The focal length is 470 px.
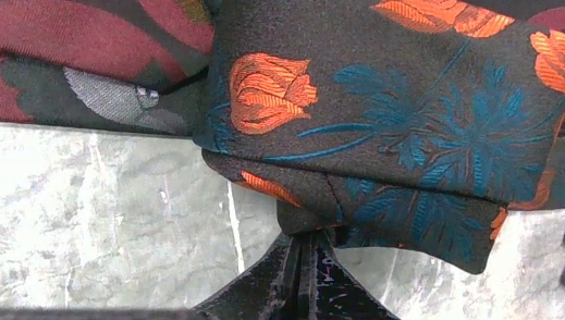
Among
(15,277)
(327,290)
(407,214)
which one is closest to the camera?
(327,290)

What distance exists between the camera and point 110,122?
131 mm

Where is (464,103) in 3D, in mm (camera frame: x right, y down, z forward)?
(40, -12, 101)

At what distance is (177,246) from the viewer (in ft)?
0.467

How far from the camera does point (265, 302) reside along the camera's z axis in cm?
8.3

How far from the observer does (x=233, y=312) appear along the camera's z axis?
0.078m

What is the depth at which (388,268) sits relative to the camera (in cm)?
16.3

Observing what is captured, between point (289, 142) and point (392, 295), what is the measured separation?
89 millimetres

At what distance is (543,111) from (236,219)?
3.57 inches

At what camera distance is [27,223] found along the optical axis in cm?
13.1

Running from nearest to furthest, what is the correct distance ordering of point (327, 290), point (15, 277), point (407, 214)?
point (327, 290), point (407, 214), point (15, 277)

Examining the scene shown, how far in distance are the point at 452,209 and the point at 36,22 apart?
4.24 inches

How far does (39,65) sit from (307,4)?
0.232 ft

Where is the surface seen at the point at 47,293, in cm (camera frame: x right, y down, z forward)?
(-6.4, 3.7, 13.3)

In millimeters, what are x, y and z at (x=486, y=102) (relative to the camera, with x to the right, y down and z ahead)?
(45, -13, 101)

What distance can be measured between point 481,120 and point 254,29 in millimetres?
54

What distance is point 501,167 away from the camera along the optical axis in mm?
105

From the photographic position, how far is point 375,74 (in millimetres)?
100

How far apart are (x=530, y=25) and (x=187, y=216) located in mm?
104

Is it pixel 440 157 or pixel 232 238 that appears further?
pixel 232 238

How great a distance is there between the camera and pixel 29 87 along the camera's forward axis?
0.405 feet

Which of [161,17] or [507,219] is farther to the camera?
[507,219]
